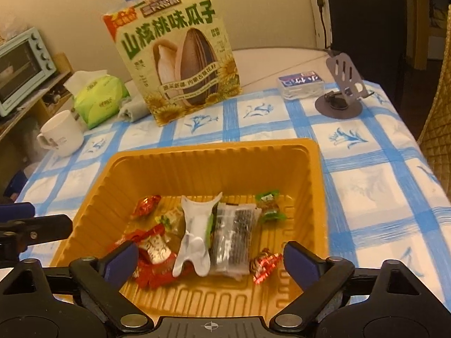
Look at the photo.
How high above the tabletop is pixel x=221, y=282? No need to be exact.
Around 0 cm
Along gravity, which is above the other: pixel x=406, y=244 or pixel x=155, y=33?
Pixel x=155, y=33
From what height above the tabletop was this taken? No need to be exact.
Around 25 cm
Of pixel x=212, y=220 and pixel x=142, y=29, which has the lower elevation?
Pixel x=212, y=220
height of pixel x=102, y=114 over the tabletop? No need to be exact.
Around 2 cm
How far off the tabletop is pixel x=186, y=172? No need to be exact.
Around 4 cm
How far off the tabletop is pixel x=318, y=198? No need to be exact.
Around 6 cm
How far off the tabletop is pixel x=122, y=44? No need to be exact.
Around 18 cm
